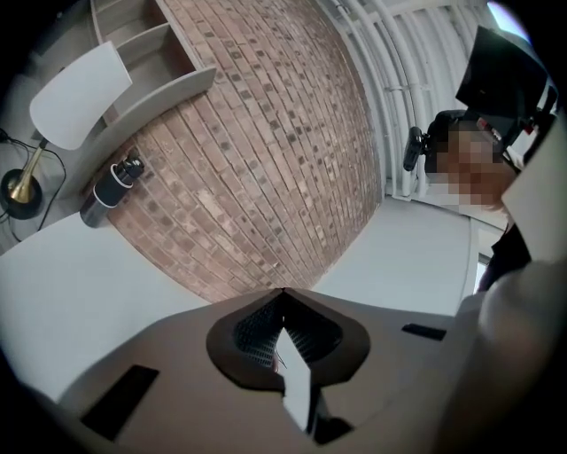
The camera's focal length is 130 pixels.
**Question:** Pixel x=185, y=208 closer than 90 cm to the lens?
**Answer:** yep

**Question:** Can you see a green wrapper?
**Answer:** nope

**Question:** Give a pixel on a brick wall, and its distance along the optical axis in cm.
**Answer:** x=266, y=151, 50.2 cm

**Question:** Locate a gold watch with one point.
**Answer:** I'd need a view that shows the gold watch, and this one doesn't.

